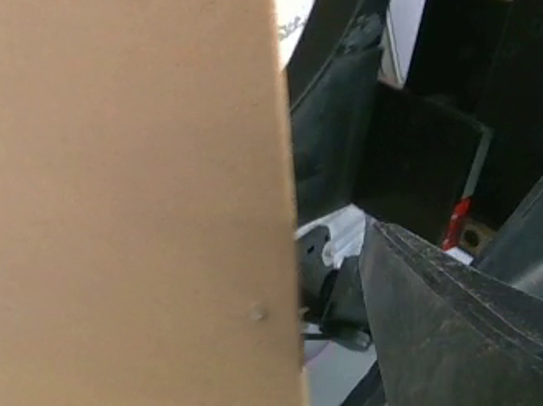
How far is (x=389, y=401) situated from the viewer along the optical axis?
0.438 ft

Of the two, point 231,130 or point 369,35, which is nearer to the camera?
point 231,130

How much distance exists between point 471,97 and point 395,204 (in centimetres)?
4.3

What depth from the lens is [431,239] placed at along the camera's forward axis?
213mm

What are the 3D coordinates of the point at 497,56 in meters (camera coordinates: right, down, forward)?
(0.063, -0.041, 0.185)

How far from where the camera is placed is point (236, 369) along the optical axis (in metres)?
0.181

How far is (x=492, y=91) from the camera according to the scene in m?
0.189

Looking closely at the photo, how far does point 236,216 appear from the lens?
16.5 cm

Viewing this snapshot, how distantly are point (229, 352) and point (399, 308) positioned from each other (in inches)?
2.73

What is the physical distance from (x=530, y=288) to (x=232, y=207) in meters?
0.071

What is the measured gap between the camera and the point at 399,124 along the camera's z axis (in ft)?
0.702

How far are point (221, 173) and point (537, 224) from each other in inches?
2.91

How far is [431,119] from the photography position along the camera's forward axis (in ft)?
0.669

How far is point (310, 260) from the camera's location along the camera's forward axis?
0.738 metres

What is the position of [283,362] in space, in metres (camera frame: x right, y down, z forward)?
(0.003, 0.040, 0.169)

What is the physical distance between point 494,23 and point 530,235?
7.5 cm

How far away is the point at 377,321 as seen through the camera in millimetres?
139

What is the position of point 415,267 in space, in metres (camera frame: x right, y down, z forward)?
(0.025, 0.011, 0.116)

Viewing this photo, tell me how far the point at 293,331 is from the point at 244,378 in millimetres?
27
